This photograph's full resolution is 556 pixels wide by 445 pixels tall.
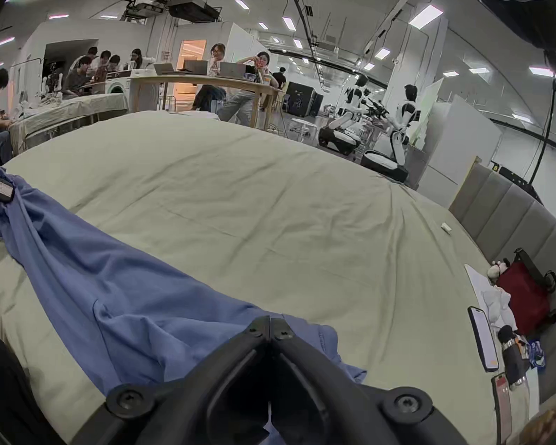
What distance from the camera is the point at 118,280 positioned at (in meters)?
0.166

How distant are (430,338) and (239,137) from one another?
84.2 cm

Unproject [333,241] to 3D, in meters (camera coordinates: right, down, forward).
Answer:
(0.099, 0.033, 0.347)

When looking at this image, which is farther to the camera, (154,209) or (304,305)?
(154,209)

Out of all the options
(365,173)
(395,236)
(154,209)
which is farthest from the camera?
(365,173)

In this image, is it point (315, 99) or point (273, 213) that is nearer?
point (273, 213)

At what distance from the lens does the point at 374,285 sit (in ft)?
0.924

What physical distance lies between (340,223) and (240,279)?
0.252 meters

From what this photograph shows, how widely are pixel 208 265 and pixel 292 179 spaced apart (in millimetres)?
356

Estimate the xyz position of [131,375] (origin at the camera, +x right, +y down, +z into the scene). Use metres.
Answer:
(-0.122, 0.126, 0.103)

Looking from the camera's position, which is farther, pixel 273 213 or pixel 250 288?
pixel 273 213

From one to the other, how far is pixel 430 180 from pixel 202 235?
3255mm

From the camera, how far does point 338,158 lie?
0.899 m

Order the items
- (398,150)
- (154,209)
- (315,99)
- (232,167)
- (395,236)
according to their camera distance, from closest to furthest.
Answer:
(154,209)
(395,236)
(232,167)
(398,150)
(315,99)

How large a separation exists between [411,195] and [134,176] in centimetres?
102.6

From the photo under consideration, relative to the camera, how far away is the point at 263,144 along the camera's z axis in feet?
2.450

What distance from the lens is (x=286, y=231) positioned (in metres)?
0.334

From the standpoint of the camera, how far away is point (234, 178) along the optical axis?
0.441m

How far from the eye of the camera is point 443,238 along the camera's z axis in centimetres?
52.4

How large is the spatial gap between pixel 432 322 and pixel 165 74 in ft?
8.371

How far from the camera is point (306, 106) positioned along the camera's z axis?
6.966 metres

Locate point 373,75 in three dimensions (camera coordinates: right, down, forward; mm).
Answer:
(3835, -5898, 6041)

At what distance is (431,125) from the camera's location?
2449 mm
